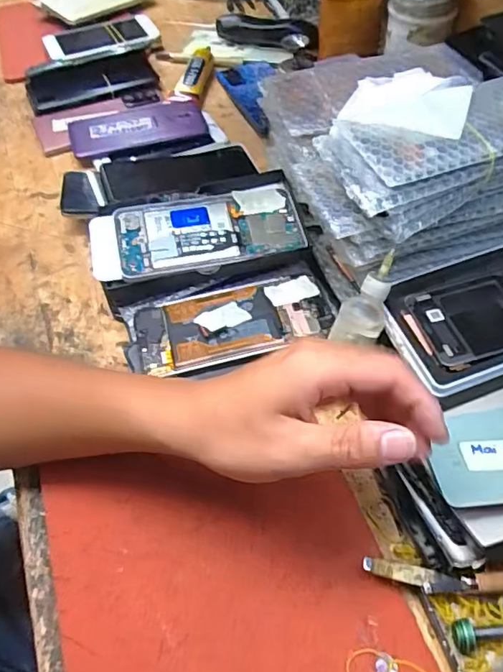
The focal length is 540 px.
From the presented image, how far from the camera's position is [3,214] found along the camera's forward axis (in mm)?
558

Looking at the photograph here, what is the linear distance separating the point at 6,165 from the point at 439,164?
0.47 meters

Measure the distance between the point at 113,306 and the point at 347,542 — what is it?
0.877ft

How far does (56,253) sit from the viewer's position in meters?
0.53

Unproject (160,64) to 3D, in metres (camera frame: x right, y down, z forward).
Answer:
(-0.126, -0.375, 0.757)

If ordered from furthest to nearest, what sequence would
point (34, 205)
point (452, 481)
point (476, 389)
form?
point (34, 205) > point (476, 389) > point (452, 481)

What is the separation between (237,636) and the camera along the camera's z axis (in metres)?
0.32

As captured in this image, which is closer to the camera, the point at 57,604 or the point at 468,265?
the point at 57,604

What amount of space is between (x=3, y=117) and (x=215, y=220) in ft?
1.19

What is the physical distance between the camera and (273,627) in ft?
1.05

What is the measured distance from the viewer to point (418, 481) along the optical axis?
0.35 m

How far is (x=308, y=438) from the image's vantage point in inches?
10.44

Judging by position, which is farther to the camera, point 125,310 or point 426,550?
point 125,310

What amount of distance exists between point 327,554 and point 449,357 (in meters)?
0.16

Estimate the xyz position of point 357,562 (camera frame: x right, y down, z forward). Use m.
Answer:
(0.067, 0.143, 0.338)

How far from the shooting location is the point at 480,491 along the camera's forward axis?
0.32 metres

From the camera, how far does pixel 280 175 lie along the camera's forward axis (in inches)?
20.23

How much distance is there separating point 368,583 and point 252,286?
24.7 cm

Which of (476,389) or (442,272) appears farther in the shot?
(442,272)

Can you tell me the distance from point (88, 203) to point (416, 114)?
30.2cm

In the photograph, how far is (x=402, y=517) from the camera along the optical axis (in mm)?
361

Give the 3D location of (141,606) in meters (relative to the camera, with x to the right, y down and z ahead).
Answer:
(-0.067, 0.165, 0.328)

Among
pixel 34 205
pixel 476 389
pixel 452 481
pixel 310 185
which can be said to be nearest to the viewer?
pixel 452 481
